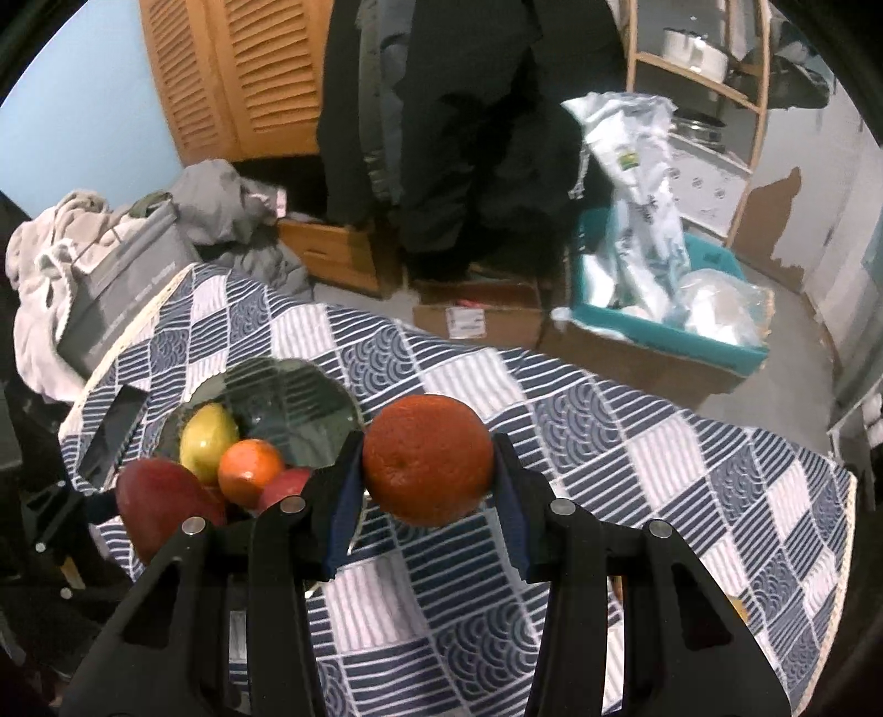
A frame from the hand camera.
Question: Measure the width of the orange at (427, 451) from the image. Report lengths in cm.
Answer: 4.0 cm

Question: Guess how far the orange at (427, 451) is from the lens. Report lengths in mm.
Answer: 94 mm

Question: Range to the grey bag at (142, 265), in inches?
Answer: 16.6 in

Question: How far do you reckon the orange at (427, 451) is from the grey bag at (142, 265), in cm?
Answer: 62.0 cm

